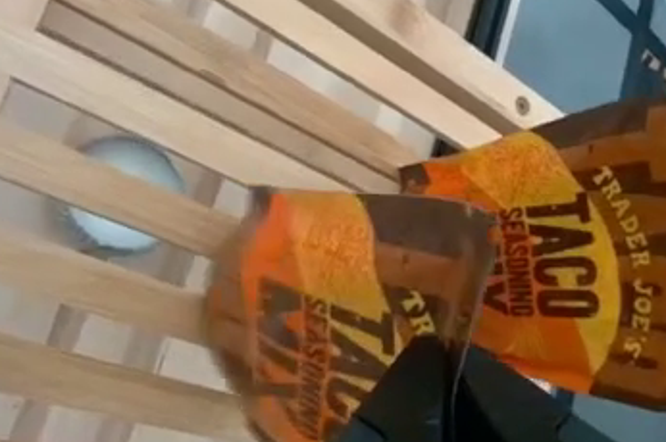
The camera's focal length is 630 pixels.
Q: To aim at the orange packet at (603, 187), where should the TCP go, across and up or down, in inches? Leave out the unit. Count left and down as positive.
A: [-1.9, -0.7]
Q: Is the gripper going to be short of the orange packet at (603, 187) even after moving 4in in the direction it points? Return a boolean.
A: False
